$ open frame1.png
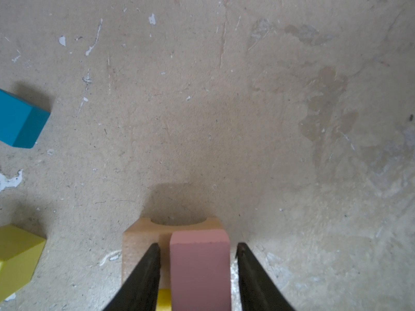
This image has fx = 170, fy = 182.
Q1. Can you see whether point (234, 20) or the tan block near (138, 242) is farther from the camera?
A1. point (234, 20)

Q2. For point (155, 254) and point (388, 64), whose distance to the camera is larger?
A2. point (388, 64)

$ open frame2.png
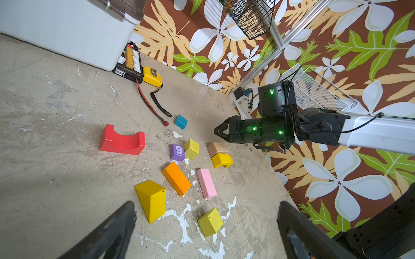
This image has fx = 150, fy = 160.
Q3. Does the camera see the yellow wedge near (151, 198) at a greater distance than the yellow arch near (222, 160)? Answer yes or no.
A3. no

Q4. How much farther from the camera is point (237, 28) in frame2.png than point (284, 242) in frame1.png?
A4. 49.9 centimeters

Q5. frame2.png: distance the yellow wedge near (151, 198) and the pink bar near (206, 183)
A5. roughly 14.0 centimeters

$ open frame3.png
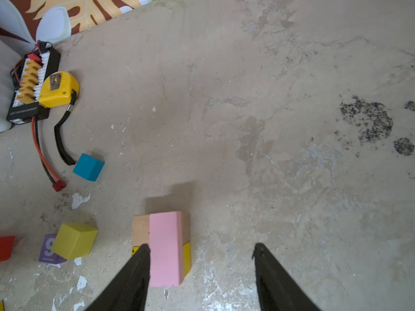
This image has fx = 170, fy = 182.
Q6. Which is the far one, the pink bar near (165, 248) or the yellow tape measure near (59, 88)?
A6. the yellow tape measure

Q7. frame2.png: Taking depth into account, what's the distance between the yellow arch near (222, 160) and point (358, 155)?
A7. roughly 59.4 centimeters

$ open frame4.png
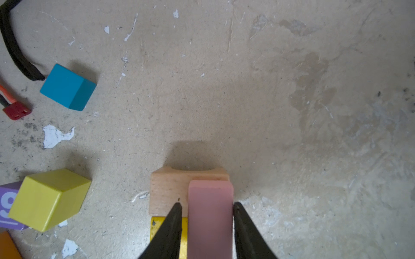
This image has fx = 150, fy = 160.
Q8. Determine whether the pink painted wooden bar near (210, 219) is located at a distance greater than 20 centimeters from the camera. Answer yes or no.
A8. no

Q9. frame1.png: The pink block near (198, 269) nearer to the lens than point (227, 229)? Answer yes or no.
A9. yes

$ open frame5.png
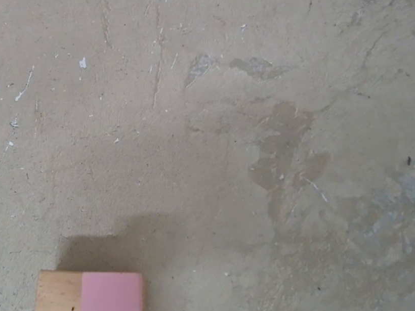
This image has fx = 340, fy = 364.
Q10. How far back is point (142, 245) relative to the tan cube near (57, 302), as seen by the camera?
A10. roughly 4.4 centimeters

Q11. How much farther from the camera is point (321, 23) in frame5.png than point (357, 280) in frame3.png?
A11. 10.3 centimeters

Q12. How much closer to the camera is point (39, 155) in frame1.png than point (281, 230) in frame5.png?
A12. 10.2 centimeters

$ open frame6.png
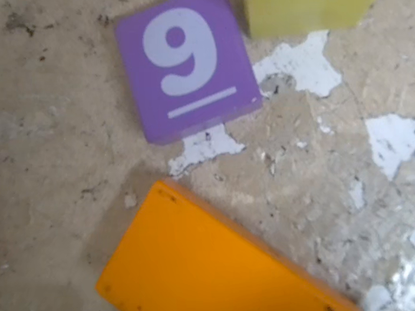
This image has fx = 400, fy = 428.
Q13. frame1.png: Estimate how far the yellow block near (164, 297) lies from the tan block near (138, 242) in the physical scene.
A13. roughly 3.2 centimeters

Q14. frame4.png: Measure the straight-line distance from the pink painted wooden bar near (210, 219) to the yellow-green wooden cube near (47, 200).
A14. roughly 12.0 centimeters

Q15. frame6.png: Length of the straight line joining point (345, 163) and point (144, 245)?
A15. roughly 5.4 centimeters

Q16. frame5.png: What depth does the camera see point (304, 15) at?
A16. roughly 27.7 centimeters

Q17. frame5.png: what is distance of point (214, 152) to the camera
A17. roughly 23.6 centimeters

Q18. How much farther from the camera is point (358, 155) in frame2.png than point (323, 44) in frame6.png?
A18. 47.6 centimeters

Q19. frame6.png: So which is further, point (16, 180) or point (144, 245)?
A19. point (16, 180)

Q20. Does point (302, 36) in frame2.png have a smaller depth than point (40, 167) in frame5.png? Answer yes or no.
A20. no

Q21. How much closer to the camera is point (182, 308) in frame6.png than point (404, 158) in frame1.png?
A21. 5.3 centimeters

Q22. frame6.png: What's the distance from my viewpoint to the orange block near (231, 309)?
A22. roughly 9.1 centimeters

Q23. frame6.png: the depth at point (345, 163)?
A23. roughly 10.2 centimeters

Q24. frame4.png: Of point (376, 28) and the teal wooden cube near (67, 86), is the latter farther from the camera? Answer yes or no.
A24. no

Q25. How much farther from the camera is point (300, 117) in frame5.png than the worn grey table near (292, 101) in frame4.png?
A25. 10.6 centimeters

